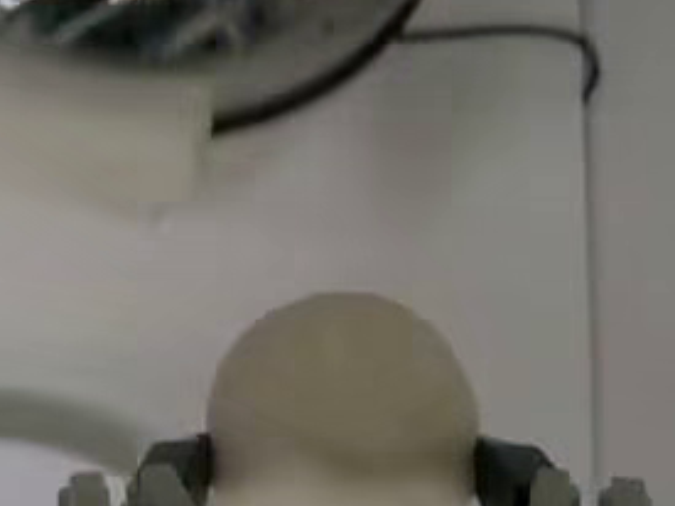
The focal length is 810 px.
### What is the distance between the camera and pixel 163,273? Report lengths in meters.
0.447 m.

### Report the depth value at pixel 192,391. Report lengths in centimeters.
43.9 cm.

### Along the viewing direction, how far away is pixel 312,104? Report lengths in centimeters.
49.2 cm.

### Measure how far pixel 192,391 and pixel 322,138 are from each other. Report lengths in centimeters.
17.0 cm.

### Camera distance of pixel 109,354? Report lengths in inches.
16.9 in.

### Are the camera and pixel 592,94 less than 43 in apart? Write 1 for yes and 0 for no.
1

